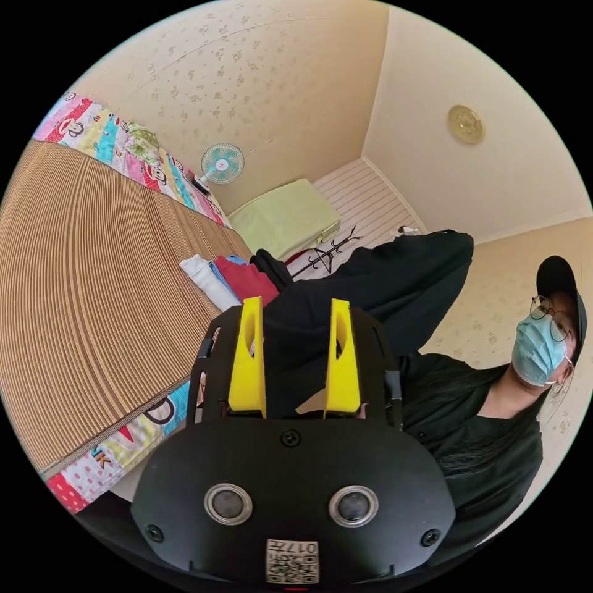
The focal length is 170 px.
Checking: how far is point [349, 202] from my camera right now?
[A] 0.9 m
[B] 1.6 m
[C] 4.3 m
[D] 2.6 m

[D]

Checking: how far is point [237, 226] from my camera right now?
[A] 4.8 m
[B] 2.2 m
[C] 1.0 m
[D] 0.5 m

[B]

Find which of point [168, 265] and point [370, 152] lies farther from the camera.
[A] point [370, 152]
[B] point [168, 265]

[A]

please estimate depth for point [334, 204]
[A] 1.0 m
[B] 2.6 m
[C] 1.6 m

[B]

